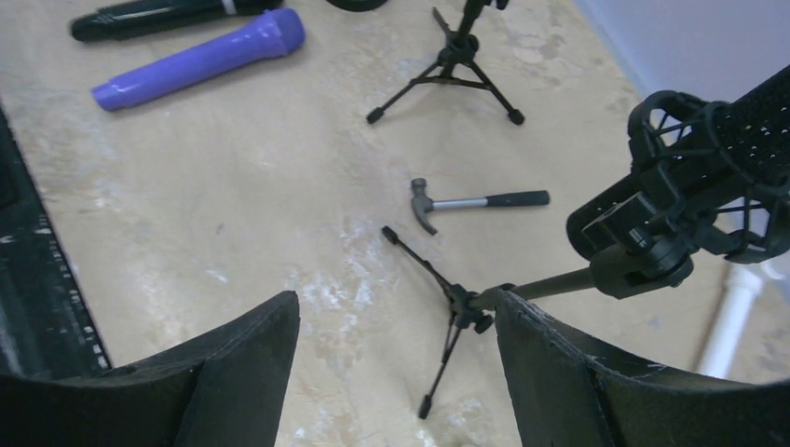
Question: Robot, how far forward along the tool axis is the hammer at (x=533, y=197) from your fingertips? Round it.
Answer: 27cm in the pointing direction.

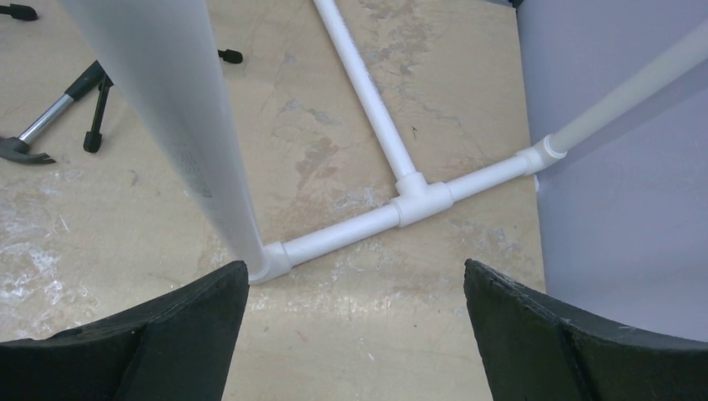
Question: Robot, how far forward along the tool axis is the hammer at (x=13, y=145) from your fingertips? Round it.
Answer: 20cm in the pointing direction.

